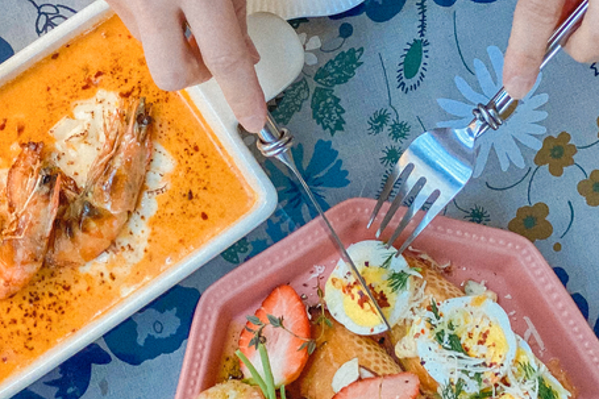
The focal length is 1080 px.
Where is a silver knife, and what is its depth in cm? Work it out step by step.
Position in the image: (279, 153)
Edge pixels: (266, 124), (390, 327)
Apparent size = √((390 − 266)² + (327 − 124)²) = 238 px
Physical size ≈ 11.0 cm
Distance = focal length × physical size ÷ apparent size = 1080 × 11.0 ÷ 238 = 49.9 cm
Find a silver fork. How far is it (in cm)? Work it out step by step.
Position in the image: (446, 158)
Edge pixels: (378, 237), (589, 0)
Apparent size = √((589 − 378)² + (237 − 0)²) = 317 px
Physical size ≈ 14.7 cm
Distance = focal length × physical size ÷ apparent size = 1080 × 14.7 ÷ 317 = 50.1 cm
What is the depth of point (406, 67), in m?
0.534
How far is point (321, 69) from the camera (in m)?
0.536
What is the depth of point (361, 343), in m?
0.516
